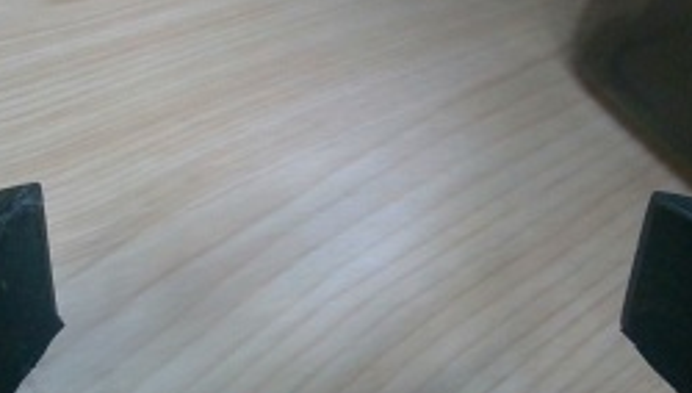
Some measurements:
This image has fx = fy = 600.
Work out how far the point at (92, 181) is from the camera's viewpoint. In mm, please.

About 151mm.

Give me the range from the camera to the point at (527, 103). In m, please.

0.196m or so.

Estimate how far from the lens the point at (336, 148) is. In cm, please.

Maybe 17.2cm.

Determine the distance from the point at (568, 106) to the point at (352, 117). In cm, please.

They're about 7.1cm apart.

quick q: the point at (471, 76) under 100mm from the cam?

no

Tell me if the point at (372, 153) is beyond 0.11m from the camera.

yes

